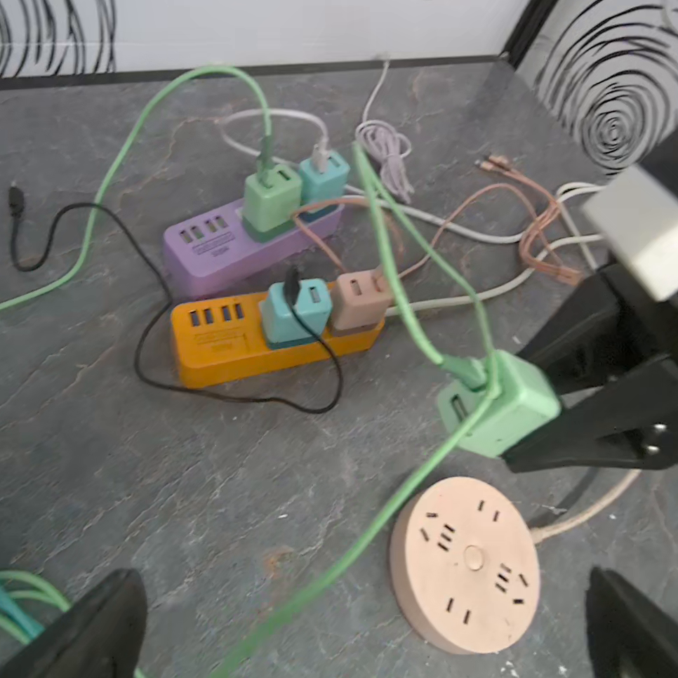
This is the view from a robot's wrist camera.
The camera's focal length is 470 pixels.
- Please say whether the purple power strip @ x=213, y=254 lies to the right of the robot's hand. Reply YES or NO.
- NO.
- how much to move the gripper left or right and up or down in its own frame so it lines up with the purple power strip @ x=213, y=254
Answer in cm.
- You'd move 11 centimeters left and 3 centimeters down.
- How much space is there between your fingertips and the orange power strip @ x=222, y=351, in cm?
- 25 centimeters, roughly.
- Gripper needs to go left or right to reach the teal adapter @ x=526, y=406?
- I'd say right.
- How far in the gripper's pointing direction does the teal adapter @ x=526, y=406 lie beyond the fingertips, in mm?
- Approximately 94 millimeters.
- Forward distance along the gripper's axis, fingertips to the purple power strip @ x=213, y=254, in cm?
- Something like 28 centimeters.
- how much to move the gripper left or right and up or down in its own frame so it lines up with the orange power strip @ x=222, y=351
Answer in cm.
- Go 10 centimeters left and 8 centimeters down.
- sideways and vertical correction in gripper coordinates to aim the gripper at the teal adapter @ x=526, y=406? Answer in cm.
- Move the gripper 7 centimeters right and 3 centimeters down.
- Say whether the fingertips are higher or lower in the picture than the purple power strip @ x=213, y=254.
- In the picture, the fingertips appear lower than the purple power strip @ x=213, y=254.
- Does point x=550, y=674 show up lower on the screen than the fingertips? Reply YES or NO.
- YES.
